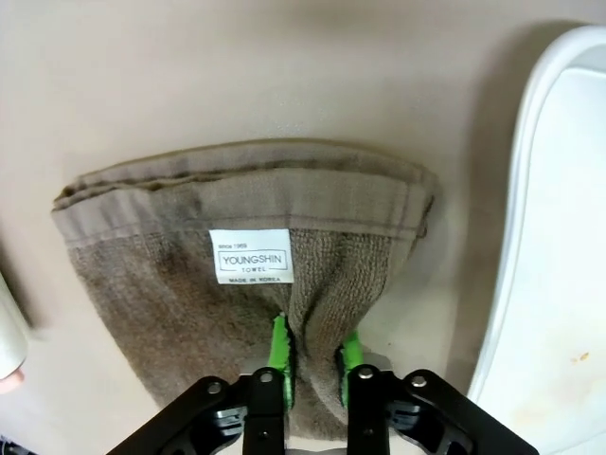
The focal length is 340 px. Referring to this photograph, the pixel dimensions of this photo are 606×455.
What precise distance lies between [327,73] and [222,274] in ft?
0.273

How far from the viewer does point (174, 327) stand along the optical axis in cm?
15.4

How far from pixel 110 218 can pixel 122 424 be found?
0.710ft

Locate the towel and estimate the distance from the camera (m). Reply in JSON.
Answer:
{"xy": [238, 218], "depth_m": 0.120}

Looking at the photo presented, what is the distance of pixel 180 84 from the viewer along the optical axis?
0.115 m

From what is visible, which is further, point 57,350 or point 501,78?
point 57,350

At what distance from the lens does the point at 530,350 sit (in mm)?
156

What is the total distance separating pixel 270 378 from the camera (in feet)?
0.325

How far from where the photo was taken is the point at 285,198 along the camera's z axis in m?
0.115

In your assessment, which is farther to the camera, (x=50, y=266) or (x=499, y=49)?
(x=50, y=266)

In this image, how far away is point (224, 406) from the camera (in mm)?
88

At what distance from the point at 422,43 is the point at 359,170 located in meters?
0.051

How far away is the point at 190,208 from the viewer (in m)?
0.120

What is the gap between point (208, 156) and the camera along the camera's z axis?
122mm

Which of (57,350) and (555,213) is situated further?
(57,350)

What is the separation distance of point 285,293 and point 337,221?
0.035 m

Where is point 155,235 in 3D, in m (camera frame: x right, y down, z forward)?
(-0.058, 0.000, 0.129)

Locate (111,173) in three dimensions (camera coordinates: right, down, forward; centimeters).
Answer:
(-8.1, -2.6, 13.0)
